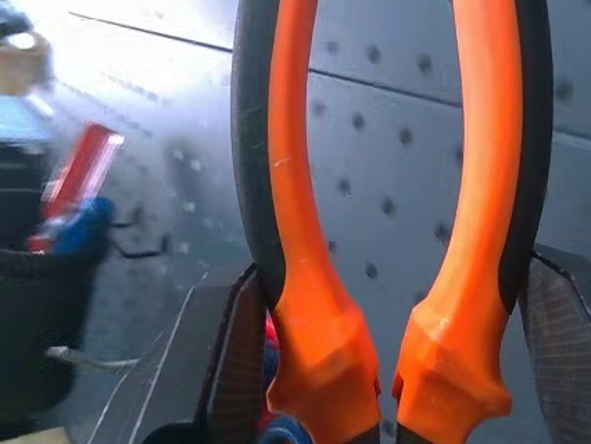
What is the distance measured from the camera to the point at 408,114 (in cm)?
17.5

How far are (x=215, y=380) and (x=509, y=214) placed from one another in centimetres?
4.8

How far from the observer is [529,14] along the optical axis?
0.254ft

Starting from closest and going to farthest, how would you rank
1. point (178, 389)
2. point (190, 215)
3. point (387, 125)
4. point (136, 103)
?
point (178, 389), point (387, 125), point (190, 215), point (136, 103)

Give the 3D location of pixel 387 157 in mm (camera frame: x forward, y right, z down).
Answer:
(182, 31, -22)

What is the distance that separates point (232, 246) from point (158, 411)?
8.01 inches

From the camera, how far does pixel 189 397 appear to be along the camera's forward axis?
6.6cm

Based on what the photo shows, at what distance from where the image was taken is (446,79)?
0.531ft

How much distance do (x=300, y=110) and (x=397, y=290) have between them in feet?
0.348

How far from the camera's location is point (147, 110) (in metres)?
0.350

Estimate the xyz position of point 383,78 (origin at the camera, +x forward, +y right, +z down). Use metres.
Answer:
(0.182, 0.030, -0.048)

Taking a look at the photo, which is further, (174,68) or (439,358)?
(174,68)

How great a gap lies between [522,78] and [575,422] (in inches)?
1.95

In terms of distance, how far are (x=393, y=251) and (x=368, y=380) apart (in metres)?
0.096

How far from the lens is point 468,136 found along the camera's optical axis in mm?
84

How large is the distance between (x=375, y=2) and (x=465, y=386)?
14.2 centimetres

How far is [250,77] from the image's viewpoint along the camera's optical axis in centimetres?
8.3

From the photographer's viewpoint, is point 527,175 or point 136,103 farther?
point 136,103

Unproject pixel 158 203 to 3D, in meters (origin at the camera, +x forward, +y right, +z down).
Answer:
(0.339, -0.082, -0.011)

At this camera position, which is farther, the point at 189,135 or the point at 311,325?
the point at 189,135

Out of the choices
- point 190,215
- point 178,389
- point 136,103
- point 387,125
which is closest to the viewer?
point 178,389

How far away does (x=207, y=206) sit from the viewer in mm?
288

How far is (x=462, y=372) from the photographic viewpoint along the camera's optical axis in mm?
83
